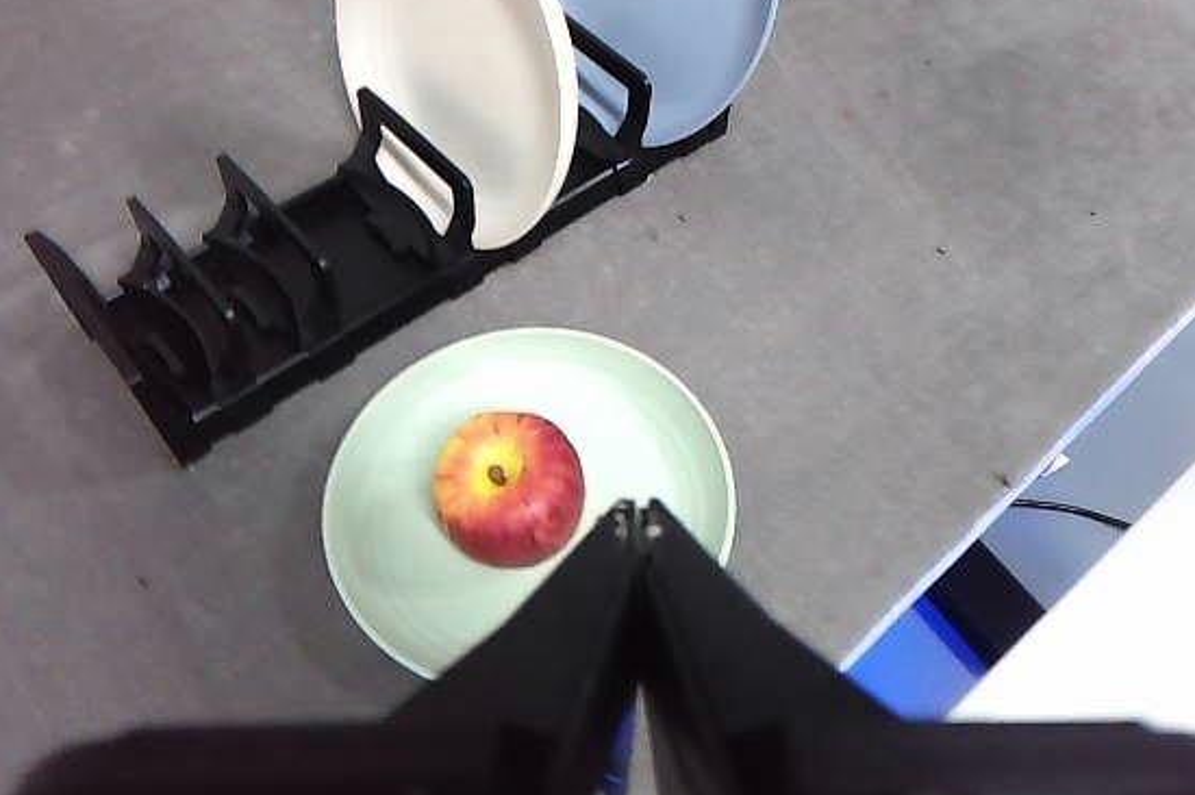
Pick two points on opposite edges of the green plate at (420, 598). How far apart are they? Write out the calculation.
True size ≈ 20.1 cm
Edge pixels: (326, 556), (702, 408)
Size in the image = √((702 − 326)² + (556 − 408)²) = 404 px
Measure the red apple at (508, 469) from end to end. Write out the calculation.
True size ≈ 7.2 cm
Edge pixels: (508, 411), (508, 565)
Size in the image = 565 − 411 = 154 px
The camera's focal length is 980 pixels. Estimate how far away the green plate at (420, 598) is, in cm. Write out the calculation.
Depth = focal length × true size ÷ size in the image = 980 × 20.1 ÷ 404 = 48.8 cm
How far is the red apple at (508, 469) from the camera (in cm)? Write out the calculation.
Depth = focal length × true size ÷ size in the image = 980 × 7.2 ÷ 154 = 45.8 cm
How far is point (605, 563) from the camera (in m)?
0.11
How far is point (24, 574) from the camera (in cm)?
47.8
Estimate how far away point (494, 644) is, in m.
0.09
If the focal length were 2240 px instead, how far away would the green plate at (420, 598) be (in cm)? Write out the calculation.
Depth = focal length × true size ÷ size in the image = 2240 × 20.1 ÷ 404 = 111.4 cm
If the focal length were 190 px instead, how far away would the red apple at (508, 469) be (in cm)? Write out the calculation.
Depth = focal length × true size ÷ size in the image = 190 × 7.2 ÷ 154 = 8.9 cm
